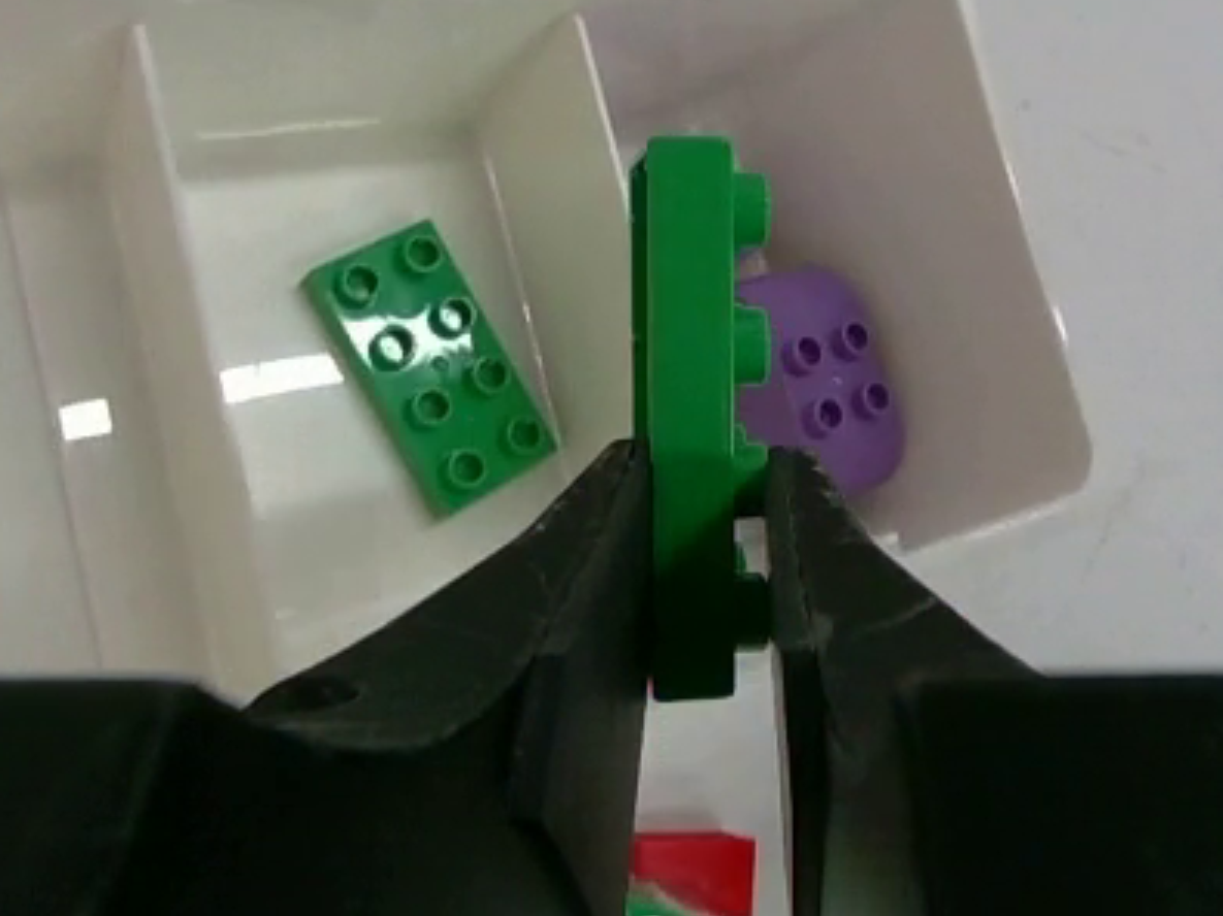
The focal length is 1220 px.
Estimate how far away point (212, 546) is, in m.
0.22
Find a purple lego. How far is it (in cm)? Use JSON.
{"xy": [822, 400], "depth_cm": 29.5}
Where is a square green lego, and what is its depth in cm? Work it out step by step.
Position in the image: (416, 345)
Edges: (361, 249), (498, 488)
Size in pixels = √((498 − 361)² + (488 − 249)²) = 275 px
Real size ≈ 6.4 cm
Distance = focal length × real size ÷ size in pixels = 1220 × 6.4 ÷ 275 = 28.4 cm
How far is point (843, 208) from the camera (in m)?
0.32
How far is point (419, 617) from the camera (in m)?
0.09
